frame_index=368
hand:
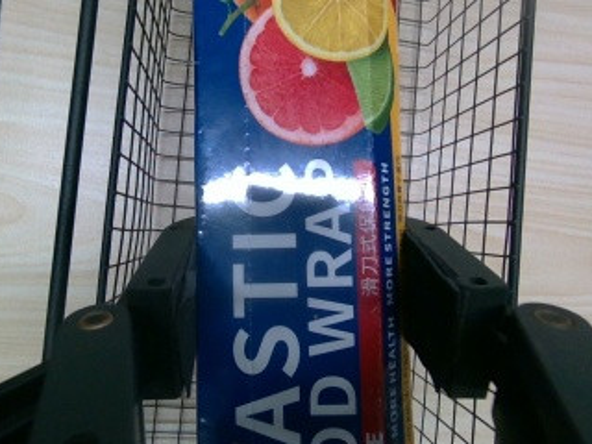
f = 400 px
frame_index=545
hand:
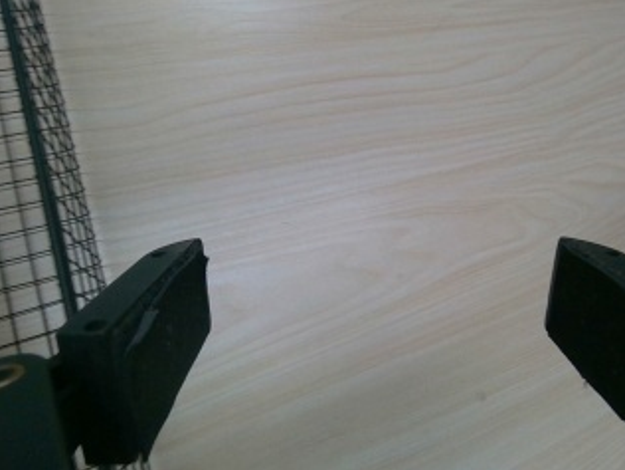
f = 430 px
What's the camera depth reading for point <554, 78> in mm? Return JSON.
{"result_mm": 335}
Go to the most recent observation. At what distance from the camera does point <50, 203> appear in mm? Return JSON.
{"result_mm": 150}
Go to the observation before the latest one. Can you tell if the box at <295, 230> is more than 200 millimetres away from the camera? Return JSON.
{"result": false}
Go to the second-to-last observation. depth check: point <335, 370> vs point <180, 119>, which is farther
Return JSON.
{"result": "point <180, 119>"}
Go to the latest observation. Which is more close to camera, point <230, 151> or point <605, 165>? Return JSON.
{"result": "point <230, 151>"}
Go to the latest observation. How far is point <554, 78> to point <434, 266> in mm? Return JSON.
{"result_mm": 202}
